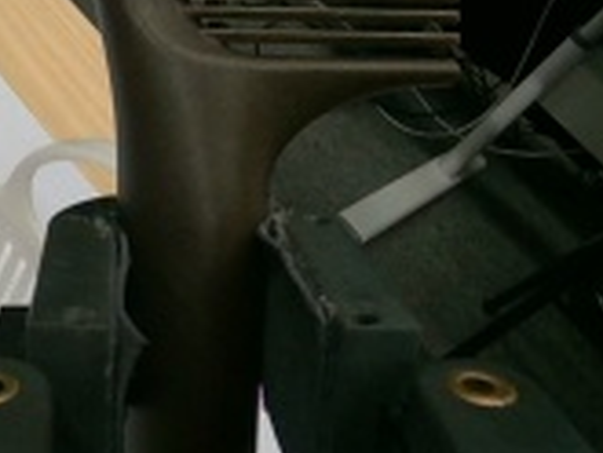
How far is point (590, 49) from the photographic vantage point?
57.58 inches

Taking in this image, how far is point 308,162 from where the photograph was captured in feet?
5.17

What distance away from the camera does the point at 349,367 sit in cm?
7.3

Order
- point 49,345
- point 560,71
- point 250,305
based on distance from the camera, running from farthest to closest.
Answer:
point 560,71, point 250,305, point 49,345

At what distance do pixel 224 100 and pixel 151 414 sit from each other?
36 mm

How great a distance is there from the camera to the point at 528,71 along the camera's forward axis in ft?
5.74

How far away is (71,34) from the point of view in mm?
439

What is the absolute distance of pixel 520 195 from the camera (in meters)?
1.84

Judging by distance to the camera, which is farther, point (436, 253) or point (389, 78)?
point (436, 253)

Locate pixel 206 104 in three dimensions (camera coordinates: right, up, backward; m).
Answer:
(-0.009, 0.012, -0.077)

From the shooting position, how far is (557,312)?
1629 millimetres

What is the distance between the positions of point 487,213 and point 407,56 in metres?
1.68

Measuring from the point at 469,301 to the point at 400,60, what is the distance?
1.48 m

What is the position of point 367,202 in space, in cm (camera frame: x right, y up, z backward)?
(11.3, 4.4, -153.9)

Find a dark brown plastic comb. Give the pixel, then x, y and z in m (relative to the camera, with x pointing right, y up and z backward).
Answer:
(210,52), at (-0.009, 0.017, -0.077)

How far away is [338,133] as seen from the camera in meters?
1.68

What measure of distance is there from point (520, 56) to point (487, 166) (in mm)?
236

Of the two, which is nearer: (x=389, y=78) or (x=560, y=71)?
(x=389, y=78)
